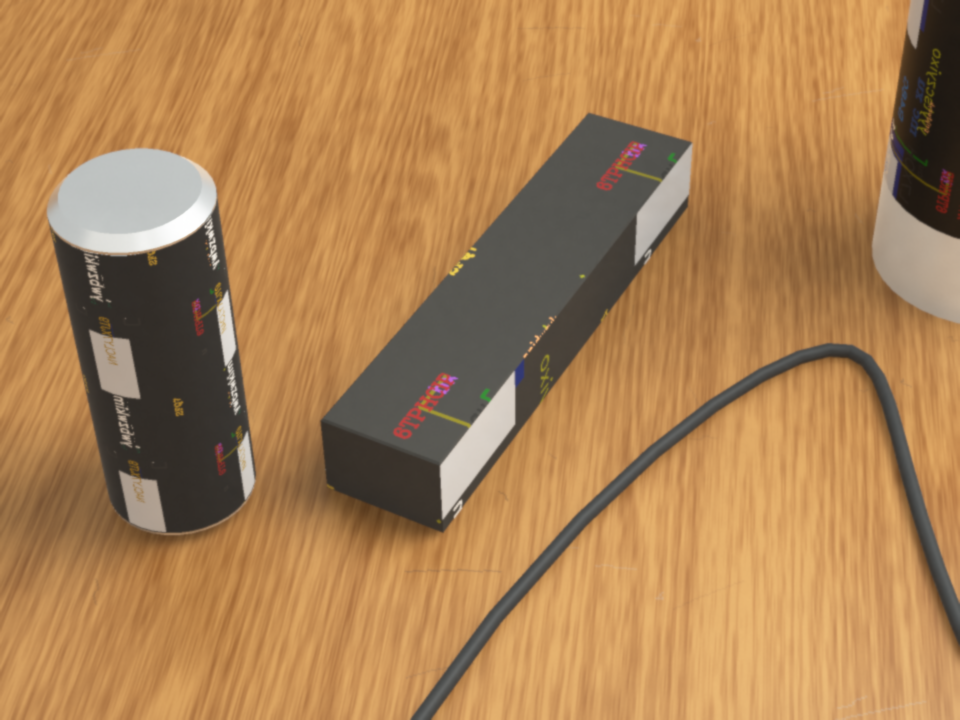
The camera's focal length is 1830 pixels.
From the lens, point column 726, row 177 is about 0.80 metres away.
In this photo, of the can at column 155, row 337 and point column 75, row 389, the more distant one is point column 75, row 389.
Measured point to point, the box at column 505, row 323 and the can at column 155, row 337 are 0.15 metres apart.
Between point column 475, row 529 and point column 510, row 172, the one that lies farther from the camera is point column 510, row 172.
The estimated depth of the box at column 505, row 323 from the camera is 0.67 metres.
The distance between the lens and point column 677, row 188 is 0.76 metres.
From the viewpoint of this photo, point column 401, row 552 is 0.64 metres away.
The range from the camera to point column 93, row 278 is 0.57 metres.
